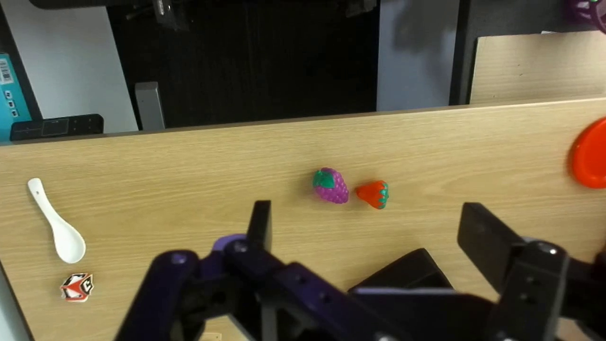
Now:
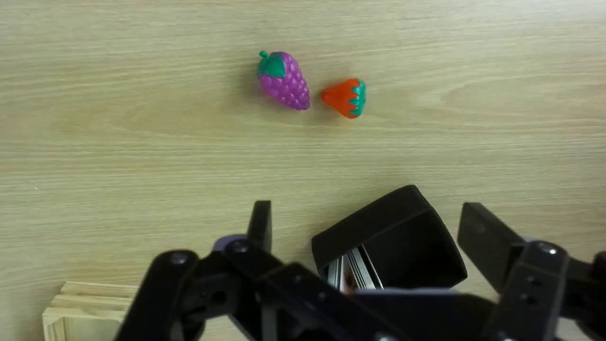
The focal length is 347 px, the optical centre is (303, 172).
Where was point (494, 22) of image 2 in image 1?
[476, 137]
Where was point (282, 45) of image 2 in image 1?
[328, 160]
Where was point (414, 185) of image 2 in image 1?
[423, 248]
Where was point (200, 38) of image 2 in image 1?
[271, 159]
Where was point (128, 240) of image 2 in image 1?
hidden
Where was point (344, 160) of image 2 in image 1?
[372, 233]
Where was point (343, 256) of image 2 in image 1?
hidden
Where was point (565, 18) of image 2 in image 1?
[526, 131]
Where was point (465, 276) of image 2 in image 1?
hidden
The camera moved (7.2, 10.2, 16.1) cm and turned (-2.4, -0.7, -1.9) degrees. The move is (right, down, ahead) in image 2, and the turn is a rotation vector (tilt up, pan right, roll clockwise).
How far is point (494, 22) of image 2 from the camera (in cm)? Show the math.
Match in image 1: (476, 137)
Lens distortion: small
Without the rotation = (476, 137) rotated by (2.4, 0.7, 1.9) degrees = (483, 128)
Parallax in y = 128 - 22 = 106 px
Pixels from centre = 128 - 172 = -44 px
Depth = (focal length * move down - pixels from centre * move ahead) / parallax = (347 * 10.2 - (-44) * 16.1) / 106 = (3539.4 - (-708.4)) / 106 = 4247.8 / 106 = 40.1 cm
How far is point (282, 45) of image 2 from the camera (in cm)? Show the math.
Match in image 1: (328, 160)
Lens distortion: small
Without the rotation = (328, 160) rotated by (2.4, 0.7, 1.9) degrees = (333, 146)
Parallax in y = 146 - 45 = 101 px
Pixels from centre = 146 - 172 = -26 px
Depth = (focal length * move down - pixels from centre * move ahead) / parallax = (347 * 10.2 - (-26) * 16.1) / 101 = (3539.4 - (-418.6)) / 101 = 3958 / 101 = 39.2 cm
